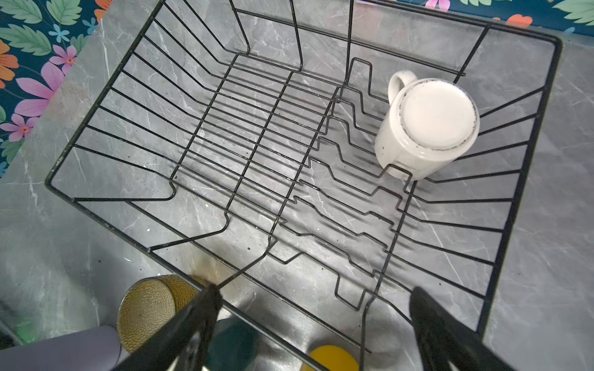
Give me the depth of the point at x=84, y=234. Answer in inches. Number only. 14.0
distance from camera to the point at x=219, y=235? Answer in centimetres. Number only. 31.7
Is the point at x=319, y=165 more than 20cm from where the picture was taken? yes
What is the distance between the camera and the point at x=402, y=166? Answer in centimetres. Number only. 22.3
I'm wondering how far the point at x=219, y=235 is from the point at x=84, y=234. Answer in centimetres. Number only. 25.0
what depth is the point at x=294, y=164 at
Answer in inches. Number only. 12.6
